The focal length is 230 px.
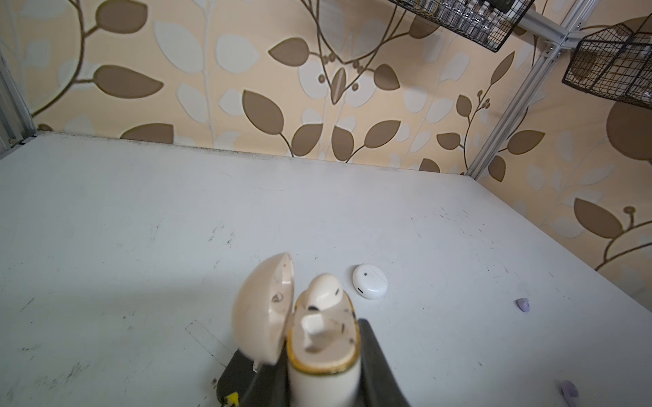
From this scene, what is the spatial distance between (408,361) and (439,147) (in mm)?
663

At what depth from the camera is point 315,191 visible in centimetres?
48.8

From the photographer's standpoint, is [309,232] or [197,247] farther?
[309,232]

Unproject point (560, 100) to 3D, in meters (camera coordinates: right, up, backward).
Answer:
(0.668, 0.276, -0.646)

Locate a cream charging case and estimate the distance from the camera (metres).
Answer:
(322, 373), 0.060 metres

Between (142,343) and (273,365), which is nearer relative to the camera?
(273,365)

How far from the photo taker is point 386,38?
51.9 centimetres

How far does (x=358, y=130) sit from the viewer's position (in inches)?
24.76

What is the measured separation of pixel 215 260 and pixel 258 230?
7.9 cm

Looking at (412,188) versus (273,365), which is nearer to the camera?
(273,365)

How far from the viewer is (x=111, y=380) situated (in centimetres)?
18.6

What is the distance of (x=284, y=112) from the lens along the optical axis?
1.793 feet

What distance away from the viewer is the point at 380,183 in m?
0.591

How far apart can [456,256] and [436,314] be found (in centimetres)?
15.6

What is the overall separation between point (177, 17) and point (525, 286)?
0.775 meters

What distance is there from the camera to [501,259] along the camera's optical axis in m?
0.462

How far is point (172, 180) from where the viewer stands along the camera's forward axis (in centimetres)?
39.9

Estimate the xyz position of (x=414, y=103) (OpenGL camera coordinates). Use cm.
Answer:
(24.8, 26.1, -63.4)
